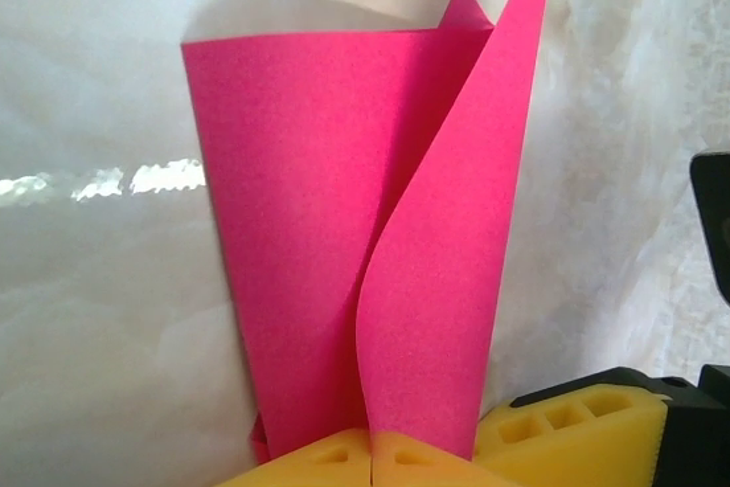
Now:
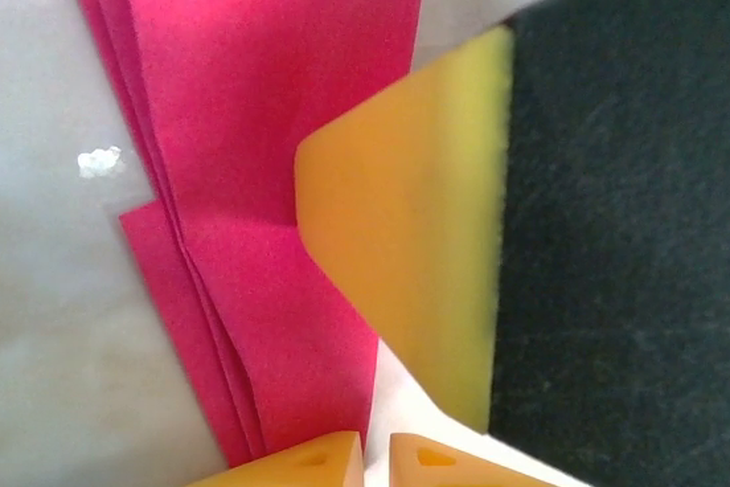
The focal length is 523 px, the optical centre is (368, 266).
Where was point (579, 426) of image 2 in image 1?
moved
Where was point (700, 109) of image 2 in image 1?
out of view
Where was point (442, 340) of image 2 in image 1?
out of view
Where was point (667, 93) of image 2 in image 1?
out of view
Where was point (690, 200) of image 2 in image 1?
out of view
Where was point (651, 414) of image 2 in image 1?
out of view
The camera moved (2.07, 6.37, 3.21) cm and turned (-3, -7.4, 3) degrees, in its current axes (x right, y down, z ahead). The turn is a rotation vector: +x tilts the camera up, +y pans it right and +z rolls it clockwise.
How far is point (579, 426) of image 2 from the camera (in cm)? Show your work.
Same point in image 1: it moved, so can't triangulate
Depth ≈ 3.6 cm
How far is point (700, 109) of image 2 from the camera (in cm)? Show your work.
Same point in image 1: out of view, so can't triangulate
Depth ≈ 2.8 cm
